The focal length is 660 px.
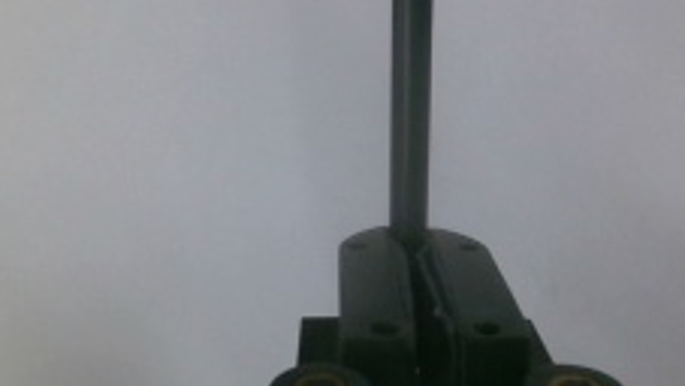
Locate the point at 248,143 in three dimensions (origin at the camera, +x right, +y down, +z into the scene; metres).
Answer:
(-0.028, -0.015, 0.201)

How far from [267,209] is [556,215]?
0.265 feet

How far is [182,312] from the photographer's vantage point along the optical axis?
18.6 centimetres

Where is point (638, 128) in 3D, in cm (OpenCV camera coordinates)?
(7.8, -1.7, 17.4)

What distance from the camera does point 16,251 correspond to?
0.207 metres

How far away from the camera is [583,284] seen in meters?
0.163

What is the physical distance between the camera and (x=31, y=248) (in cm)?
20.6

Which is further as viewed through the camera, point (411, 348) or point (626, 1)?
point (626, 1)

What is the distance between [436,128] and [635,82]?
0.055 m

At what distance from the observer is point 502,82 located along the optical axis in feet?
0.618

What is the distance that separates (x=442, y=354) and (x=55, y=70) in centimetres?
19.8

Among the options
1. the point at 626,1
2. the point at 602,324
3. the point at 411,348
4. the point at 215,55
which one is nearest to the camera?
the point at 411,348

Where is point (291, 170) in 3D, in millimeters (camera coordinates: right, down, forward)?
(-15, -6, 194)

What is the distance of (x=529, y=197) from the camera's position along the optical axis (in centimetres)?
17.5

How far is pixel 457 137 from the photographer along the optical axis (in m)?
0.186

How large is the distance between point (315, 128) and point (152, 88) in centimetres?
5.9

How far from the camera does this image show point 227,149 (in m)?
0.202

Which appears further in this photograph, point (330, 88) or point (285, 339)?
point (330, 88)

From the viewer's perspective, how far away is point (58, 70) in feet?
0.753

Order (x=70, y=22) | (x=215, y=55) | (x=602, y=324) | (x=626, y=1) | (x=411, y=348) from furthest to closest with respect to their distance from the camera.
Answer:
(x=70, y=22)
(x=215, y=55)
(x=626, y=1)
(x=602, y=324)
(x=411, y=348)

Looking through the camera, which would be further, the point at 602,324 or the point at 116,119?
the point at 116,119

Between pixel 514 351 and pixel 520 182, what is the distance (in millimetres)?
109

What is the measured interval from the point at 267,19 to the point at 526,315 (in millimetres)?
124
